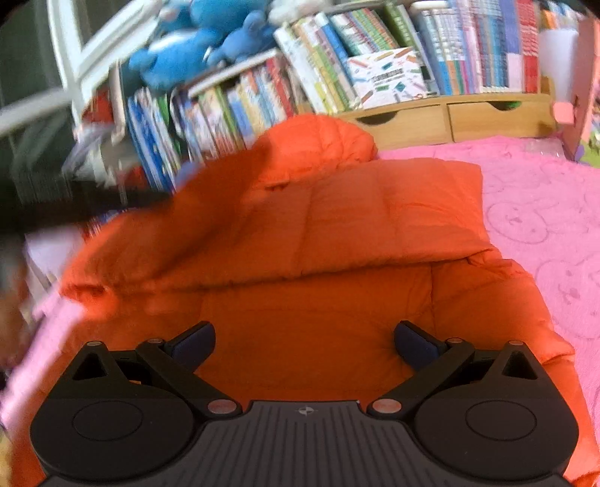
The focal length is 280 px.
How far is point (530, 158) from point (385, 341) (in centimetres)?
37.5

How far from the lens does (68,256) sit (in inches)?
23.70

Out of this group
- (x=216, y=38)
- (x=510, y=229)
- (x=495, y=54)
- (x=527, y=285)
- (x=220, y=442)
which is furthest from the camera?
(x=216, y=38)

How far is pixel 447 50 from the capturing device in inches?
13.22

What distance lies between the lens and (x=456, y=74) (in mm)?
356

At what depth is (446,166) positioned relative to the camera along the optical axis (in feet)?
0.775

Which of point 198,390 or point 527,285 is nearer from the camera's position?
point 198,390

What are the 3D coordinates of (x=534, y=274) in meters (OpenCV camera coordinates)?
(0.167, 0.012, 0.156)

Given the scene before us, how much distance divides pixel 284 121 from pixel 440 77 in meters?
0.286

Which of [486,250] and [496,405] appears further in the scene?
[486,250]

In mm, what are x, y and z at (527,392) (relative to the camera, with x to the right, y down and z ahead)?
(57, 35, 49)

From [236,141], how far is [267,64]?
0.551 feet

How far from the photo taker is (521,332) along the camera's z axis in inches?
3.83

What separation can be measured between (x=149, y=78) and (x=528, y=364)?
677mm

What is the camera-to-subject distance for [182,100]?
1.529 feet

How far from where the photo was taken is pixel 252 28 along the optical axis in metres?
0.381

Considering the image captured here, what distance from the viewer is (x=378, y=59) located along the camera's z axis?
360mm

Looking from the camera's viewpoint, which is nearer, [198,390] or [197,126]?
[198,390]

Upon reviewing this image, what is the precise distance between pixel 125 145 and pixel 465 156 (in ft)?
2.202

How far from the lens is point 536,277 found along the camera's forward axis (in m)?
0.152

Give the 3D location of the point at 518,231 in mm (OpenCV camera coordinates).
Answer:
(188, -23, 197)

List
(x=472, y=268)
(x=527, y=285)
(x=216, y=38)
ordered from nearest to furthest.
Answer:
(x=527, y=285) → (x=472, y=268) → (x=216, y=38)
